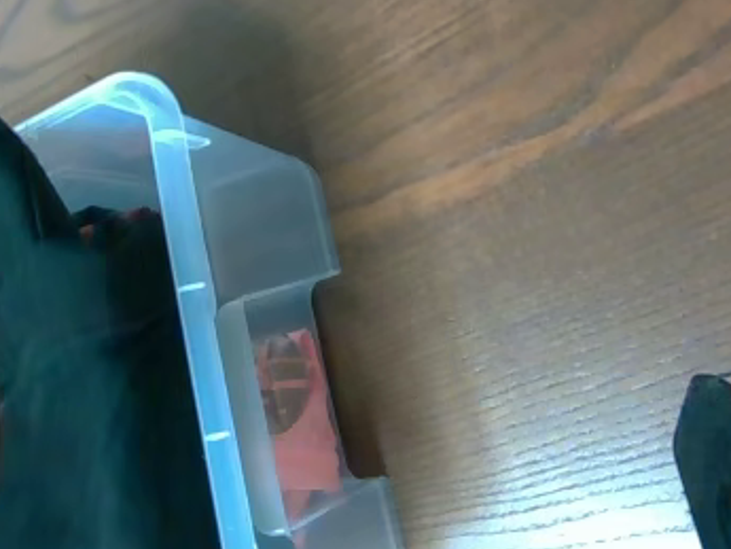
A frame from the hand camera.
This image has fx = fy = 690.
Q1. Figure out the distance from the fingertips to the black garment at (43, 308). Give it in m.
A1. About 0.179 m.

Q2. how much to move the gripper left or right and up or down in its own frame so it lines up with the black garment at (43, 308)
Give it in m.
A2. 0.104 m to the left and 0.072 m down.

